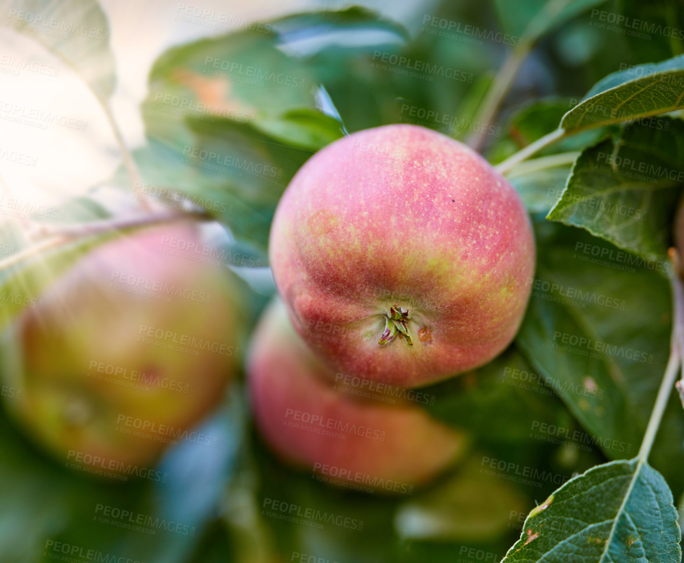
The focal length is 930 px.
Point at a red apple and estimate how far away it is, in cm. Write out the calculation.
Pixel: (403, 256)
Edge pixels: (294, 178), (513, 335)
Apparent size = sqrt((513 - 294)^2 + (335 - 178)^2) = 269 px
Actual size ≈ 6.7 cm
Distance from the camera = focal length * actual size / apparent size = 930 * 6.7 / 269 = 23.2 cm
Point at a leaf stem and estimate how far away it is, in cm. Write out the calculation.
Pixel: (125, 154)
Edge pixels: (96, 94), (148, 210)
Apparent size = sqrt((148 - 96)^2 + (210 - 94)^2) = 127 px
Actual size ≈ 4.0 cm
Distance from the camera = focal length * actual size / apparent size = 930 * 4.0 / 127 = 29.3 cm
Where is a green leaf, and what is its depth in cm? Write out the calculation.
Pixel: (598, 333)
Edge pixels: (567, 228), (628, 454)
Apparent size = sqrt((628 - 567)^2 + (454 - 228)^2) = 234 px
Actual size ≈ 7.1 cm
Distance from the camera = focal length * actual size / apparent size = 930 * 7.1 / 234 = 28.2 cm
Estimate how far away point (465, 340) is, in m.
0.232
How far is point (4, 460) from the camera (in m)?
0.362
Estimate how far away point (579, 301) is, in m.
0.287
